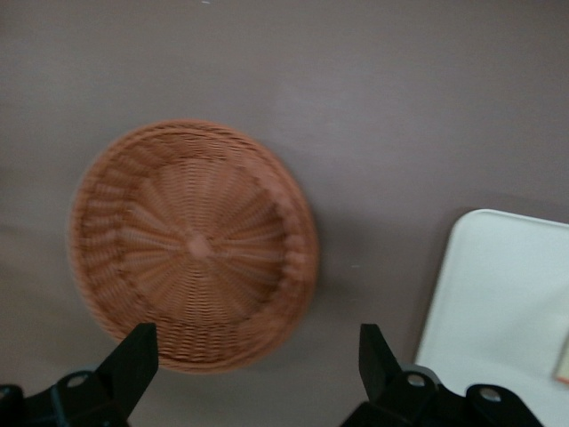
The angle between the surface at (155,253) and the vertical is 87 degrees.
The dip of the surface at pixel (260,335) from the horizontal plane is 54 degrees.
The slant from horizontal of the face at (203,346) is 56 degrees.
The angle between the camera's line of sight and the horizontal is 79 degrees.
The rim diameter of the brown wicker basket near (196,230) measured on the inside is 27.3 cm.
